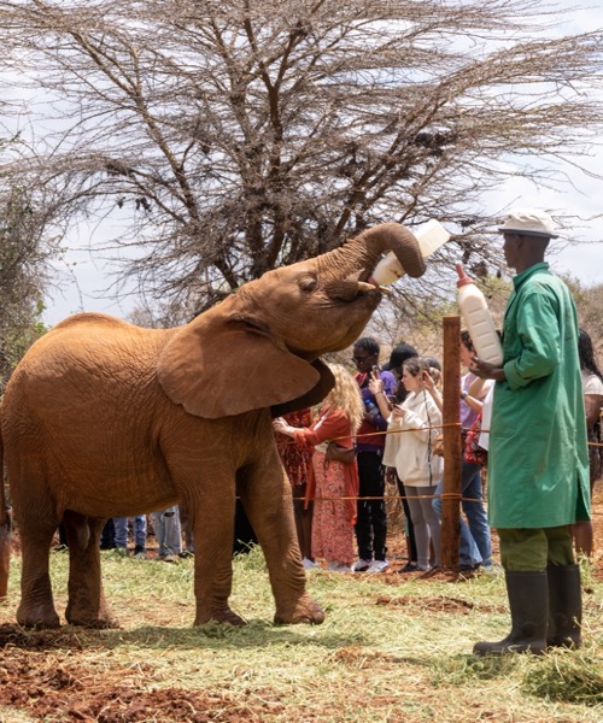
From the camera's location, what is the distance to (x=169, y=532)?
42.4 ft

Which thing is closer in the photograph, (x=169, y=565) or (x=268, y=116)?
(x=169, y=565)

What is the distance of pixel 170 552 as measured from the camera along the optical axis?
12.4 meters

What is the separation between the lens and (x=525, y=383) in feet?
19.5

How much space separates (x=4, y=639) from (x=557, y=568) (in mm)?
3070

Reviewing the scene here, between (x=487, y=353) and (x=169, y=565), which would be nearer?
(x=487, y=353)

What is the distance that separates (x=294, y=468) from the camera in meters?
11.8

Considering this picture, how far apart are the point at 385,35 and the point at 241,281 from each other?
11.4ft

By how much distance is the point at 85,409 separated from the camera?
7645 mm

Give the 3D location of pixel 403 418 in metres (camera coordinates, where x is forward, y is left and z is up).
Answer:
(10.98, -0.88, -0.49)

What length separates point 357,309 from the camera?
7.12 meters

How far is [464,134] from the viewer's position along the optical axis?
15.0 m

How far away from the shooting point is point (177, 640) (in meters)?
6.80

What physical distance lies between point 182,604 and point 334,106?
8.09 meters

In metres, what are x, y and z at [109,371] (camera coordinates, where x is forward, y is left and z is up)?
(7.66, 1.15, -0.06)

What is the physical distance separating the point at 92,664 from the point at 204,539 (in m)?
1.34

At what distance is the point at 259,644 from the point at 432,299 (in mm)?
10171

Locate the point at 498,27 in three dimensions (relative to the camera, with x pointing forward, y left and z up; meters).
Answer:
(15.75, -2.43, 4.13)

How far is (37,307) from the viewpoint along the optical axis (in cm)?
1677

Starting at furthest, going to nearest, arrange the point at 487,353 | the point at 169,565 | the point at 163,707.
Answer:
the point at 169,565 > the point at 487,353 > the point at 163,707

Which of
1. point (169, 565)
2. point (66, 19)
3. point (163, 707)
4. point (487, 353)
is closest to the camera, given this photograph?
point (163, 707)

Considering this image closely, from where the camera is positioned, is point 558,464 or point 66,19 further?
point 66,19

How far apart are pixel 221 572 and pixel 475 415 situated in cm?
390
